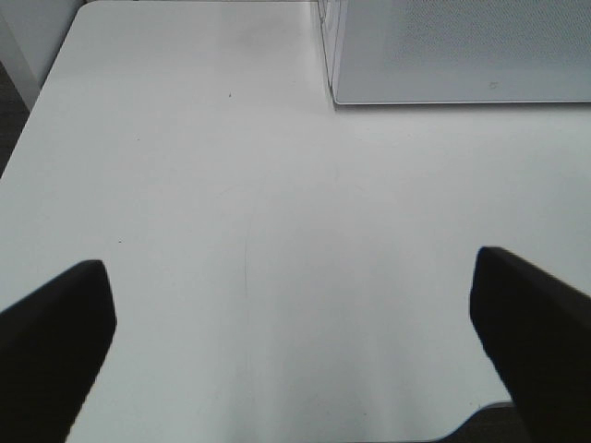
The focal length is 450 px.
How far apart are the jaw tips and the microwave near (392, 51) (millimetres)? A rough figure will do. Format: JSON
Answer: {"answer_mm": 421}
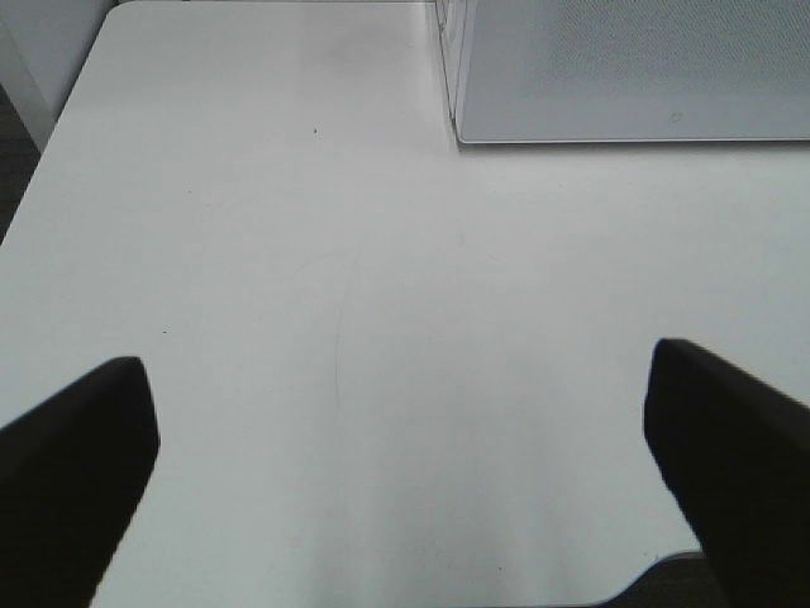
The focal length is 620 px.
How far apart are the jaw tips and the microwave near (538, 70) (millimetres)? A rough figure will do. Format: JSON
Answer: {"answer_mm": 421}
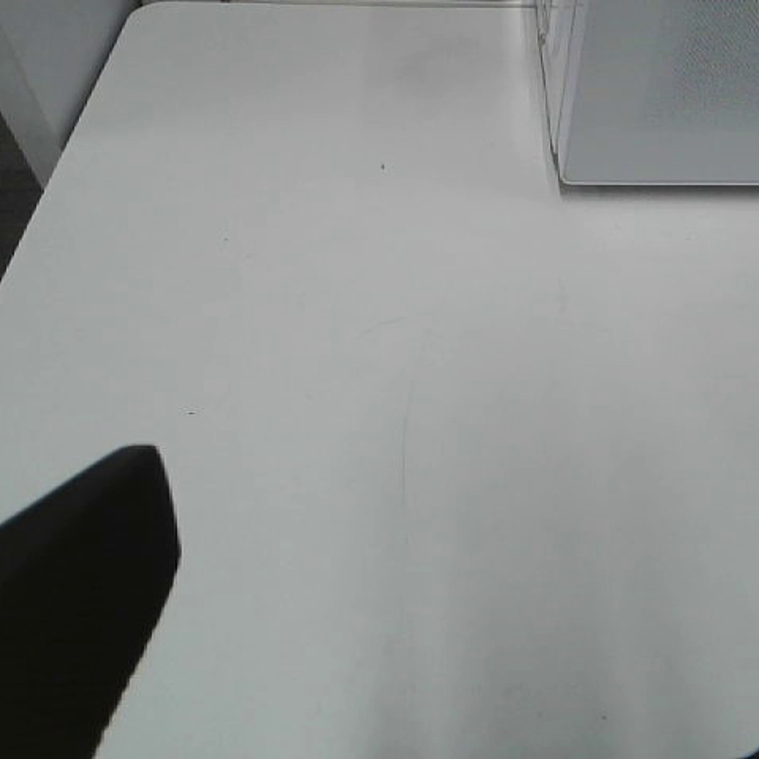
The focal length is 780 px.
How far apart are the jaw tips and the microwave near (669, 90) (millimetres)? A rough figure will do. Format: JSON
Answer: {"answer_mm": 414}
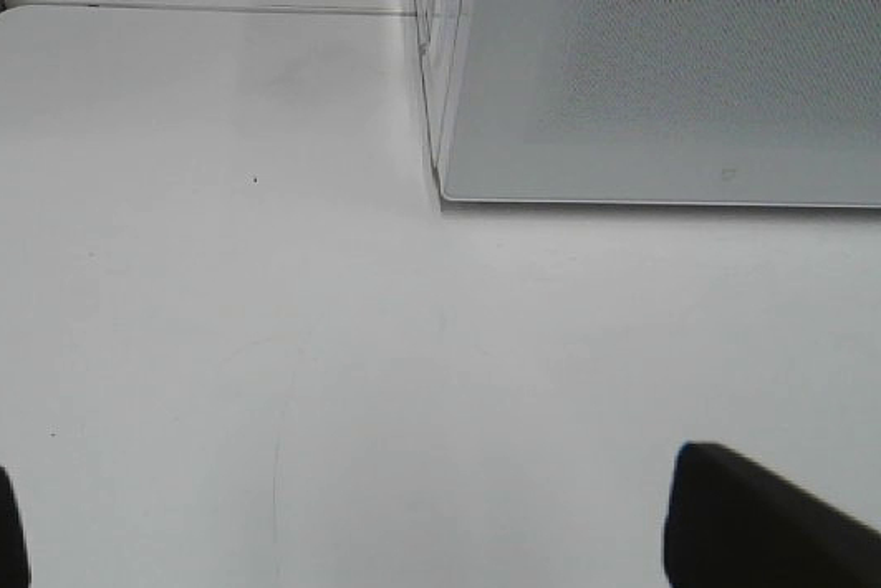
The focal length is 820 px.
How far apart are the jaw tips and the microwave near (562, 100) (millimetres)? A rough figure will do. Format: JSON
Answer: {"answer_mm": 414}
